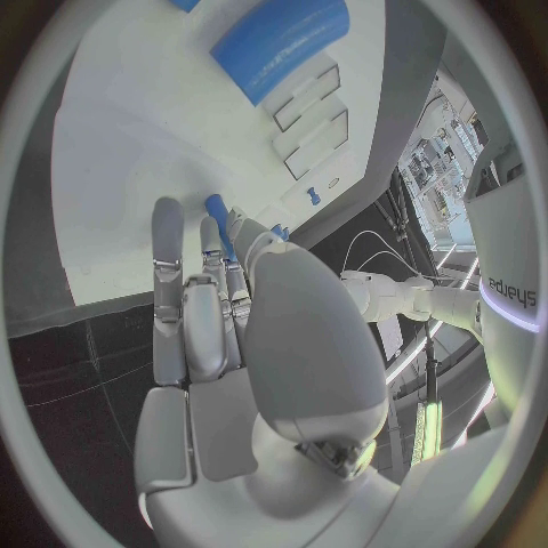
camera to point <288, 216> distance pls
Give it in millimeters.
272mm
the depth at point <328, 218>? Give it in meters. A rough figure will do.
0.45m
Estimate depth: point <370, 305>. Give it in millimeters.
326mm
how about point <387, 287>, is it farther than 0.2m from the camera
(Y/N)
Y
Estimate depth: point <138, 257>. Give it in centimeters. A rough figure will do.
14cm
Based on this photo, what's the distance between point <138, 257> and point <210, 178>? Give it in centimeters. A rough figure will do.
12cm
